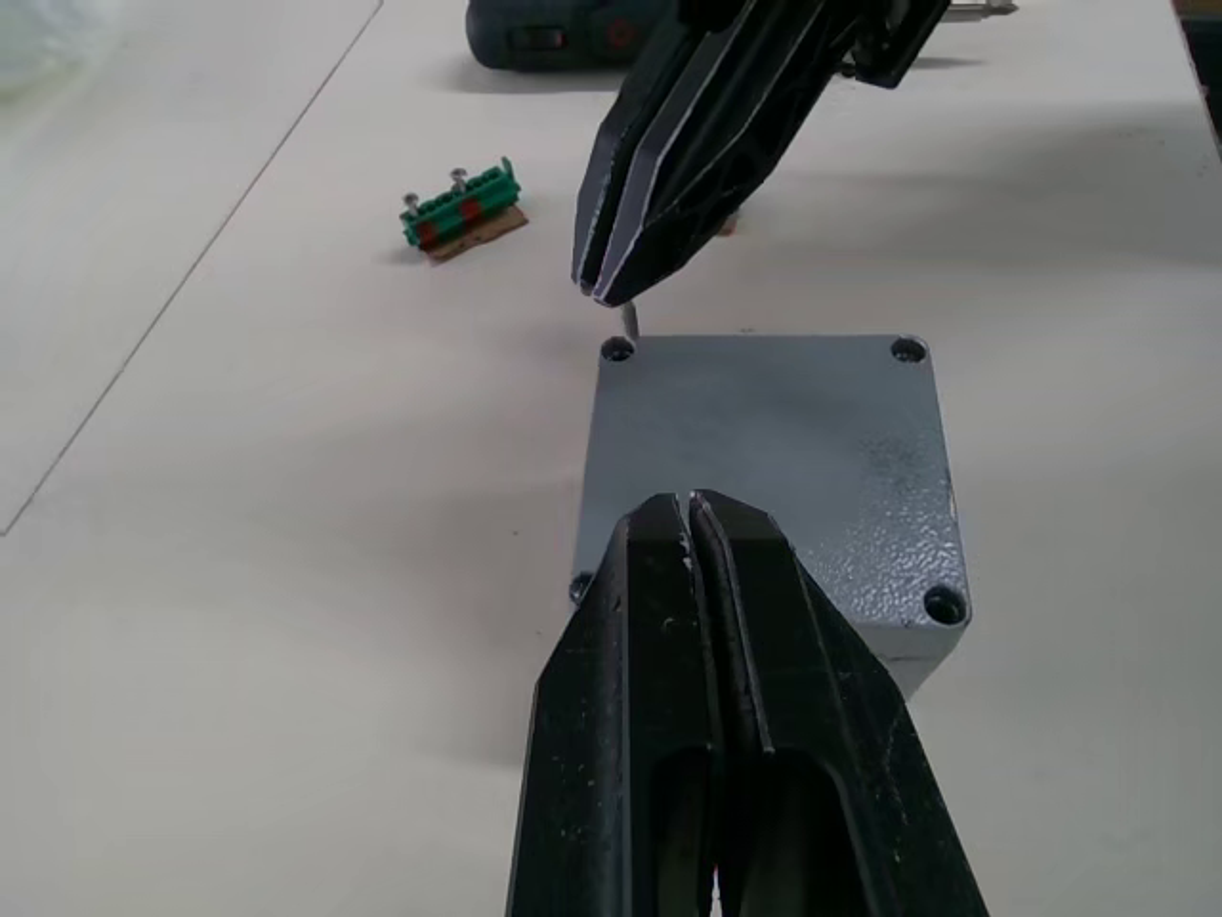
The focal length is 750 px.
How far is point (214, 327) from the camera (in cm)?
29.6
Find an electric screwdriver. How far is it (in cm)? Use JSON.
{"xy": [550, 33], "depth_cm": 33.0}
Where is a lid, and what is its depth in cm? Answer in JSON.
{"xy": [781, 461], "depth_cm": 14.8}
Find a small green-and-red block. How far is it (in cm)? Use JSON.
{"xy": [463, 205], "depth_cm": 29.3}
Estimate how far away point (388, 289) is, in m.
0.29
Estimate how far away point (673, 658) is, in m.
0.06
